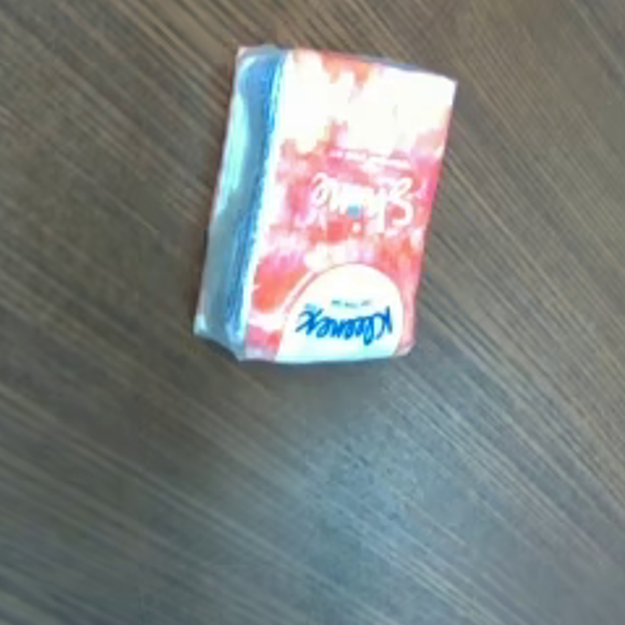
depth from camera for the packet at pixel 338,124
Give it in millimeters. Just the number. 199
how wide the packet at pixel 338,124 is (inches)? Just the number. 2.1
